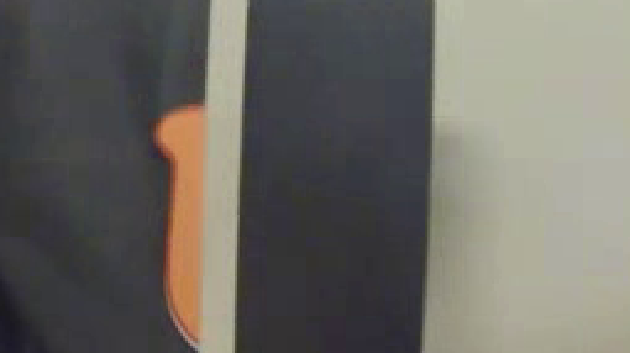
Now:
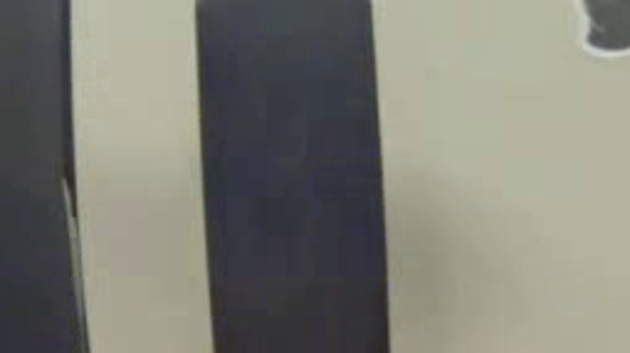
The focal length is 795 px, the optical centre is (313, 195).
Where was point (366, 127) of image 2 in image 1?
moved
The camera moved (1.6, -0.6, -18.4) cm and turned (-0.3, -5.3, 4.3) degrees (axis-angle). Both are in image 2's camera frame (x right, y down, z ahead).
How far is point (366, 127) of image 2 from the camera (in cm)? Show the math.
Same point in image 1: it moved, so can't triangulate
Depth ≈ 13.0 cm
